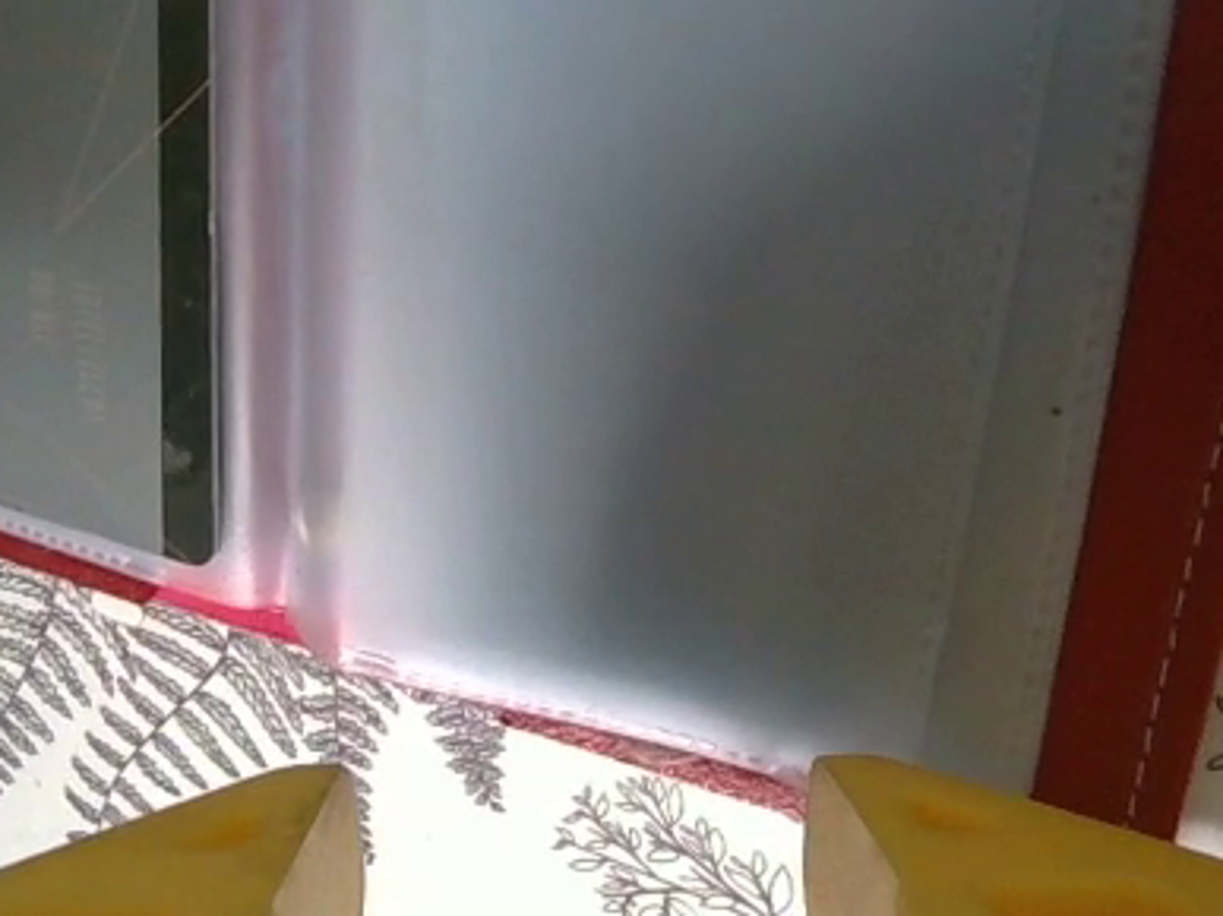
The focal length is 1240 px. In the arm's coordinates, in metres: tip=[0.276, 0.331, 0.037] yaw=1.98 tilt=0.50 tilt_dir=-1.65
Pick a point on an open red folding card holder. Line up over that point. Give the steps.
Open red folding card holder: at (1192, 225)
Going straight down, the gripper lands at: (669, 708)
Gap right in the picture ≈ 0.039 m
Gap up in the picture ≈ 0.044 m
Picture right, in the arm's axes = (cos(yaw), sin(yaw)) = (cos(1.98), sin(1.98)) = (-0.398, 0.917)
Picture up, in the arm's axes = (-sin(yaw), cos(yaw)) = (-0.917, -0.398)
Move = gap right · picture right + gap up · picture up = 0.039 · (-0.398, 0.917) + 0.044 · (-0.917, -0.398) = (-0.056, 0.018) m
Goal = tip + move = (0.276, 0.331) + (-0.056, 0.018) = (0.220, 0.349) m
Distance to move = √((-0.056)² + 0.018²) = 0.059 m
Lined up to begin with (within 0.02 m)? 0.059 ≥ 0.02, so no
